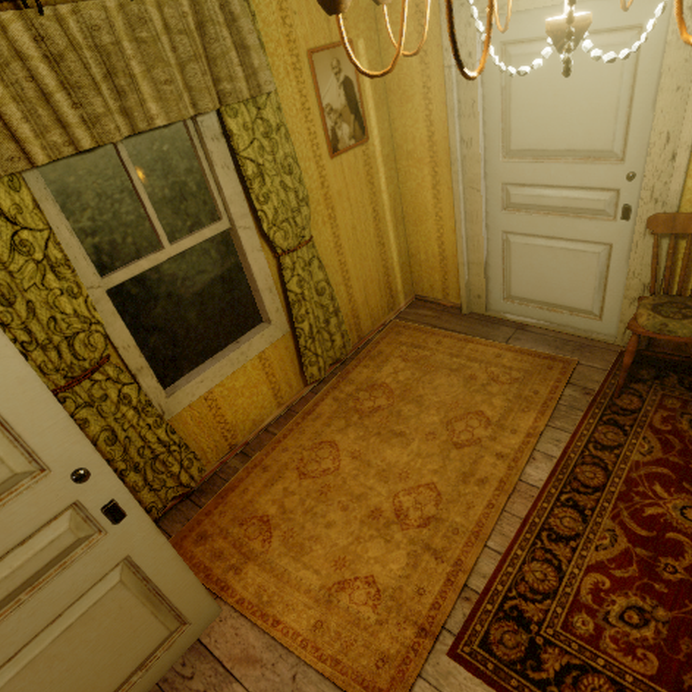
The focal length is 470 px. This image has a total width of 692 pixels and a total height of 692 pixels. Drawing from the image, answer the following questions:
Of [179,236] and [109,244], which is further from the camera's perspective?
[179,236]

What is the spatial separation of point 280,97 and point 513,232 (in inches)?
75.0

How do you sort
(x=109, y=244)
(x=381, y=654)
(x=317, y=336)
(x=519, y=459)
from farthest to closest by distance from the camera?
1. (x=317, y=336)
2. (x=519, y=459)
3. (x=109, y=244)
4. (x=381, y=654)

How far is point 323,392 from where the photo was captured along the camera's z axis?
3.71m

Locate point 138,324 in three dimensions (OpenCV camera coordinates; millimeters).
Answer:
(-1153, -111, 2744)

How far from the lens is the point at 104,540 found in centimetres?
184

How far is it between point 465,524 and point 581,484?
707mm

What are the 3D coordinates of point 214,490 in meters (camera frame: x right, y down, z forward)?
(-0.86, 0.96, 3.14)

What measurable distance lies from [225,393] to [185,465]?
52 cm

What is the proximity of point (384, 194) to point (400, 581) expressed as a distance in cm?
291

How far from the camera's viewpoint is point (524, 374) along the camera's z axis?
3.37m

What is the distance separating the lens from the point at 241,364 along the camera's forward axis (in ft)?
10.5

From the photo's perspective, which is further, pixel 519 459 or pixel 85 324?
pixel 519 459

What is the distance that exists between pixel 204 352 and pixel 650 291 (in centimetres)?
288

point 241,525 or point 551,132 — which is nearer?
point 241,525

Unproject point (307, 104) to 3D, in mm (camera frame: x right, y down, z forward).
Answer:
(-236, -1541, 3123)

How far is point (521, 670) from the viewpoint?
1887mm

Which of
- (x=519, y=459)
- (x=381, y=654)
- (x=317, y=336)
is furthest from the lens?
(x=317, y=336)

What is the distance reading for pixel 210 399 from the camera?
3.11 metres

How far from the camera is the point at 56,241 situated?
86.3 inches

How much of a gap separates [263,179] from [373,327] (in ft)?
5.74

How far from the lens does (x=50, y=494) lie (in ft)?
5.42

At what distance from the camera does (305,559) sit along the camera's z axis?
2552 millimetres
